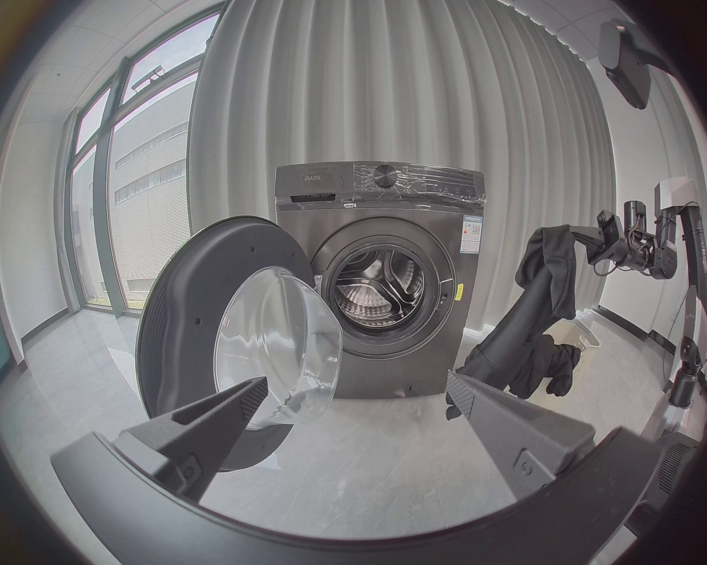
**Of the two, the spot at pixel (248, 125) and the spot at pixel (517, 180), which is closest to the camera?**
the spot at pixel (248, 125)

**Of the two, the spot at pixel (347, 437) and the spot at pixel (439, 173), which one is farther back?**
It would be the spot at pixel (347, 437).

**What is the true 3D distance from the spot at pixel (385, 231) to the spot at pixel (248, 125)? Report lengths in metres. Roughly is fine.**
Estimated: 0.87 m.

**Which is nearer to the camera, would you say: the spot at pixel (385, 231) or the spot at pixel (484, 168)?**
The spot at pixel (385, 231) is closer.

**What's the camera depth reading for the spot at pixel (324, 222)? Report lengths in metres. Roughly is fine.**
Roughly 0.49 m from the viewpoint.

